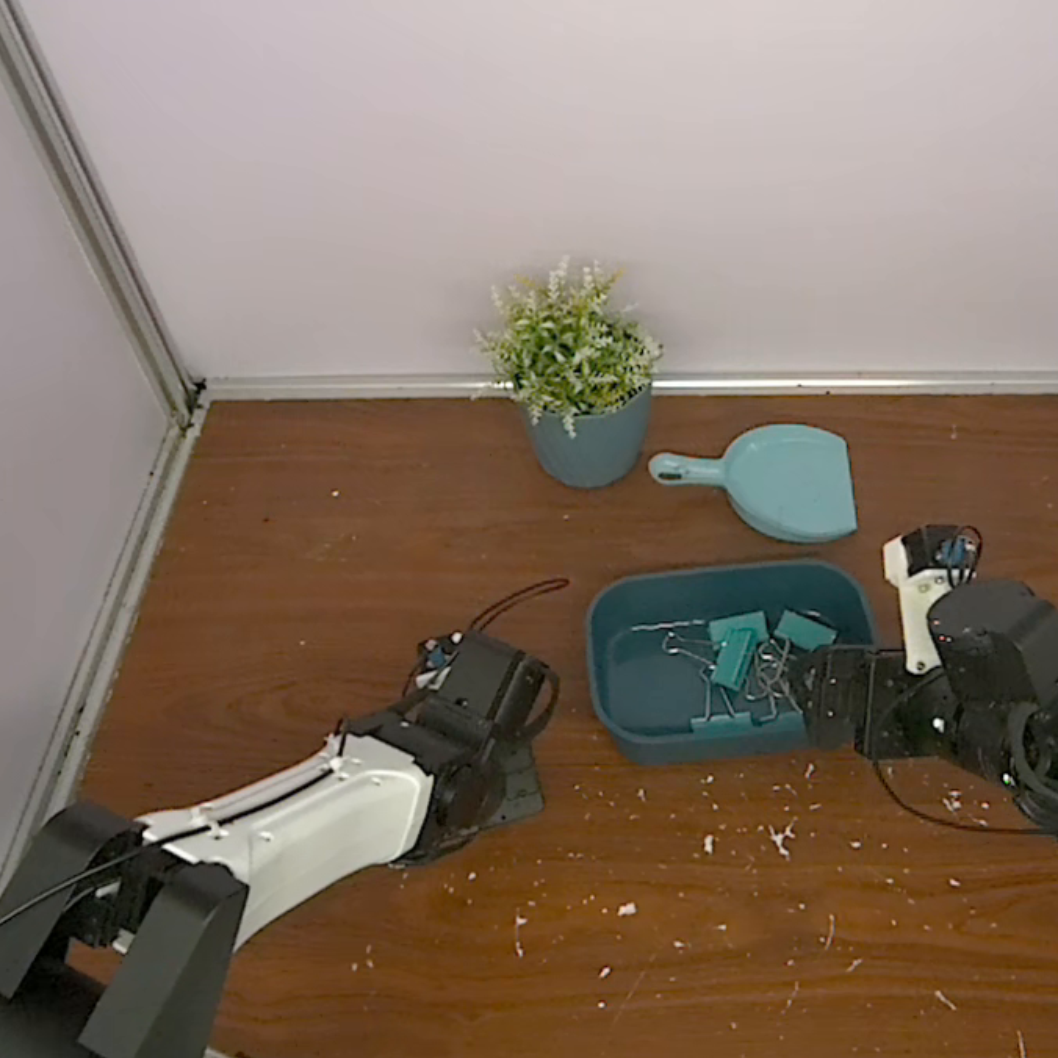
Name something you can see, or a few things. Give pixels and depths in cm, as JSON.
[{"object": "potted green plant", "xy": [565, 343], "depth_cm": 102.9}]
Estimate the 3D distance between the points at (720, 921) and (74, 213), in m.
0.854
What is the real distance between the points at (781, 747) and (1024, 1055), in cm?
28.5
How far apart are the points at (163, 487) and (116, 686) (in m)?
0.267
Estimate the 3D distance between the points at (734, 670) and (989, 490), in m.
0.355
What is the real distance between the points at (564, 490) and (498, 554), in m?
0.102
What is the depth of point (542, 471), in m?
1.156
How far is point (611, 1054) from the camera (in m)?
0.815
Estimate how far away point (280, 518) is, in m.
1.138
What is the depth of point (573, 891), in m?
0.888
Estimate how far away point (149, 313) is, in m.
1.171
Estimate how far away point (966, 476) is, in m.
1.163
